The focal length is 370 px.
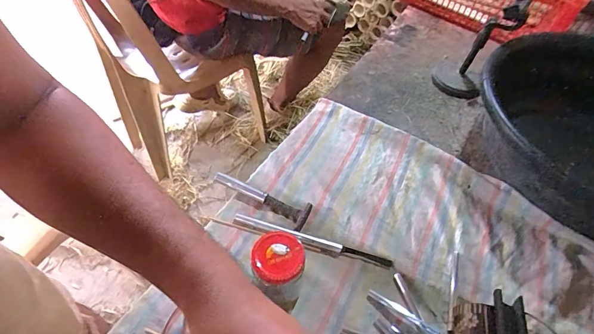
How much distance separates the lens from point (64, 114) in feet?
0.93

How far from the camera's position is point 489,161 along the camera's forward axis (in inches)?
27.56

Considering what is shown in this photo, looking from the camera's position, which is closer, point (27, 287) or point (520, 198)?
point (27, 287)

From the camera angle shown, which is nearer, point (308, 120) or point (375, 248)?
point (375, 248)

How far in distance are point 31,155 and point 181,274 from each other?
0.14 meters

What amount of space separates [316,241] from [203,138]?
3.256 feet

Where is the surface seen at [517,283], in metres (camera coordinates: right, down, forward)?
(0.315, 0.166, 0.523)

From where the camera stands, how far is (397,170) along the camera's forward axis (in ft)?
2.12

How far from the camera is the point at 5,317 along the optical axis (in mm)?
473

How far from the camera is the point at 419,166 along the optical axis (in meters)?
0.65

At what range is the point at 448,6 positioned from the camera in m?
0.97

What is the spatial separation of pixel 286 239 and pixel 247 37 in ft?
2.44

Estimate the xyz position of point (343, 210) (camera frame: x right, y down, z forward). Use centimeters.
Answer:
(7.4, 6.9, 58.6)

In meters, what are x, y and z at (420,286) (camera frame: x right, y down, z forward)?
(0.173, 0.168, 0.514)

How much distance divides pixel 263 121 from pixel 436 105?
752 millimetres

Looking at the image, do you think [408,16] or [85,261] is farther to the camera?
[85,261]

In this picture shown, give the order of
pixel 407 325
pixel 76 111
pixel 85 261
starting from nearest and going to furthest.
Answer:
1. pixel 76 111
2. pixel 407 325
3. pixel 85 261

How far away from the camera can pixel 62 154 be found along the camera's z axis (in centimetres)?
26.1

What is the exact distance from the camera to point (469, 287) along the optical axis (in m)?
0.51

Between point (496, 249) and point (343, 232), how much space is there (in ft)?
0.76

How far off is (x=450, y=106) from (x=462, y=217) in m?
0.26

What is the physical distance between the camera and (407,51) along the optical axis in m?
0.90

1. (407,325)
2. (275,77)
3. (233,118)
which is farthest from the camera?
(275,77)
